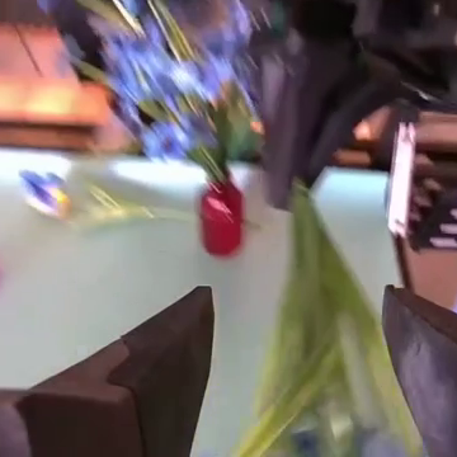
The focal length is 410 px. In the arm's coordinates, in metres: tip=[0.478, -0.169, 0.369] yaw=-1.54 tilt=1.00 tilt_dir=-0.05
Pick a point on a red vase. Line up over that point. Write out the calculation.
Red vase: pixel (221, 218)
Spot straight below the gripper: below the picture
Error right in the picture ≈ -0.028 m
Error up in the picture ≈ 0.251 m
Picture right, in the arm's axes = (cos(yaw), sin(yaw)) = (cos(-1.54), sin(-1.54)) = (0.031, -1.000)
Picture up, in the arm's axes = (-sin(yaw), cos(yaw)) = (1.000, 0.031)
Move = error right × picture right + error up × picture up = -0.028 × (0.031, -1.000) + 0.251 × (1.000, 0.031) = (0.250, 0.036) m
Target = tip + move = (0.478, -0.169) + (0.250, 0.036) = (0.728, -0.133) m
Distance to move = √(0.250² + 0.036²) = 0.253 m
Lined up before the move (within 0.02 m)? 0.253 ≥ 0.02, so no
